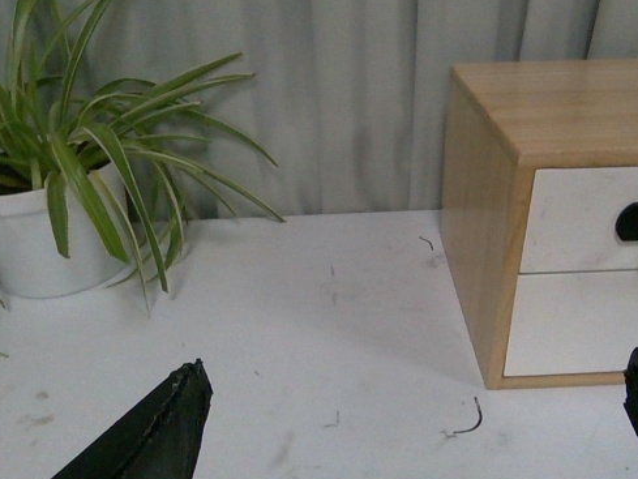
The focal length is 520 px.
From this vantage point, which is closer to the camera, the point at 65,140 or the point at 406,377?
the point at 406,377

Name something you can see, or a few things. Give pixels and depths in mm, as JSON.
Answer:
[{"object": "white tabletop", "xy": [330, 317], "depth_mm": 518}, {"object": "white-potted spider plant", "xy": [48, 204], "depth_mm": 424}]

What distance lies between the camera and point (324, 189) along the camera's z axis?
0.682 m

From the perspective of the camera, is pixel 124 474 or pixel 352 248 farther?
pixel 352 248

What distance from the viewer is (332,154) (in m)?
0.653

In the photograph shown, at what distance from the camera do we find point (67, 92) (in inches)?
22.36

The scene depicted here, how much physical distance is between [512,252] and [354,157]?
13.34 inches

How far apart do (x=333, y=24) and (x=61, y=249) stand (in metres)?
0.361

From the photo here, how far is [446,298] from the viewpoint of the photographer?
531 mm

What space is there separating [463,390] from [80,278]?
1.340 ft

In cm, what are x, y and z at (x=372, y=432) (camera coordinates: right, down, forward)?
(4.1, 14.8, 39.5)

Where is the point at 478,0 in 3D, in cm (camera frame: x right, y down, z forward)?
(16.8, -25.3, 54.0)

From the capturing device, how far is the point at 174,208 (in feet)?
1.996

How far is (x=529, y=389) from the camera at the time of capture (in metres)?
0.416

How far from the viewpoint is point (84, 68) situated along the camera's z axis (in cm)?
59.8

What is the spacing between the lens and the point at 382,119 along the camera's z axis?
62.9 cm

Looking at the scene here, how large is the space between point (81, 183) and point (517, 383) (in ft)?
1.365
